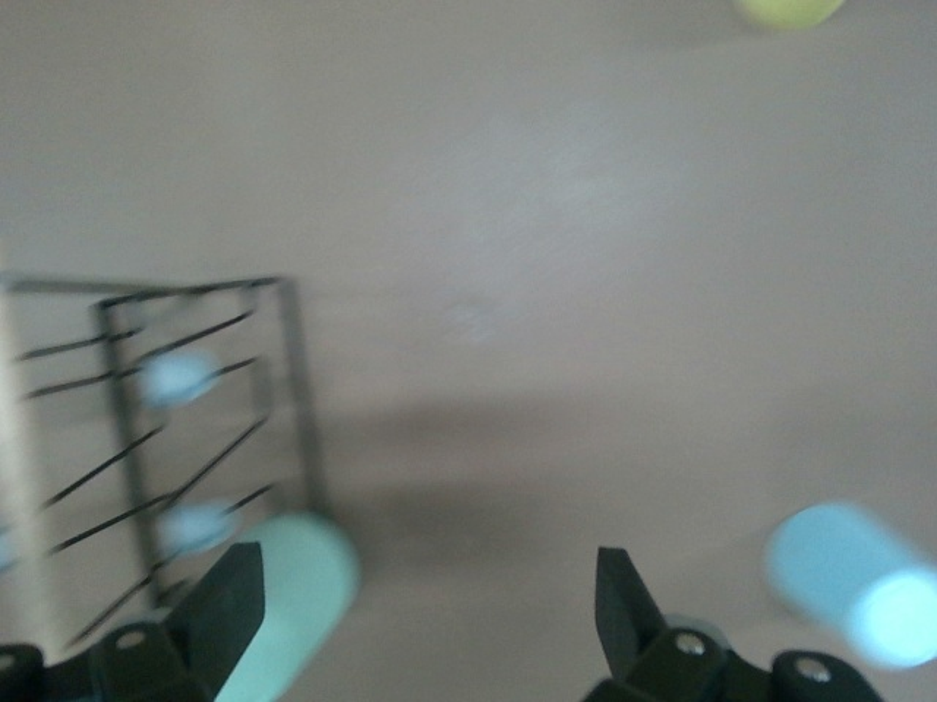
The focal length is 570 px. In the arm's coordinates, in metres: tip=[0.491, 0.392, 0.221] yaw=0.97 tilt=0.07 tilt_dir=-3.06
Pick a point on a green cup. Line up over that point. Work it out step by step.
Green cup: at (293, 600)
Spot straight below the gripper: (467, 418)
Error right in the picture ≈ -0.097 m
Error up in the picture ≈ -0.088 m
Picture right, in the arm's axes = (cos(yaw), sin(yaw)) = (cos(0.97), sin(0.97)) = (0.565, 0.825)
Picture up, in the arm's axes = (-sin(yaw), cos(yaw)) = (-0.825, 0.565)
Move = error right · picture right + error up · picture up = -0.097 · (0.565, 0.825) + (-0.088) · (-0.825, 0.565) = (0.018, -0.130) m
New position = tip + move = (0.491, 0.392) + (0.018, -0.130) = (0.509, 0.262) m
Distance to move = √(0.018² + (-0.130)²) = 0.131 m
Lined up to begin with (within 0.02 m)? 0.131 ≥ 0.02, so no
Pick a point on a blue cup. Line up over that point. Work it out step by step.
Blue cup: at (857, 587)
Spot straight below the gripper: (467, 418)
Error right in the picture ≈ 0.223 m
Error up in the picture ≈ -0.087 m
Picture right, in the arm's axes = (cos(yaw), sin(yaw)) = (cos(0.97), sin(0.97)) = (0.565, 0.825)
Picture up, in the arm's axes = (-sin(yaw), cos(yaw)) = (-0.825, 0.565)
Move = error right · picture right + error up · picture up = 0.223 · (0.565, 0.825) + (-0.087) · (-0.825, 0.565) = (0.198, 0.135) m
New position = tip + move = (0.491, 0.392) + (0.198, 0.135) = (0.689, 0.527) m
Distance to move = √(0.198² + 0.135²) = 0.240 m
Lined up to begin with (within 0.02 m)? 0.240 ≥ 0.02, so no
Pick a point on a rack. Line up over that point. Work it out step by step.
Rack: at (176, 424)
Spot straight below the gripper: (467, 418)
Error right in the picture ≈ -0.202 m
Error up in the picture ≈ -0.002 m
Picture right, in the arm's axes = (cos(yaw), sin(yaw)) = (cos(0.97), sin(0.97)) = (0.565, 0.825)
Picture up, in the arm's axes = (-sin(yaw), cos(yaw)) = (-0.825, 0.565)
Move = error right · picture right + error up · picture up = -0.202 · (0.565, 0.825) + (-0.002) · (-0.825, 0.565) = (-0.112, -0.168) m
New position = tip + move = (0.491, 0.392) + (-0.112, -0.168) = (0.379, 0.224) m
Distance to move = √((-0.112)² + (-0.168)²) = 0.202 m
Lined up to begin with (within 0.02 m)? 0.202 ≥ 0.02, so no
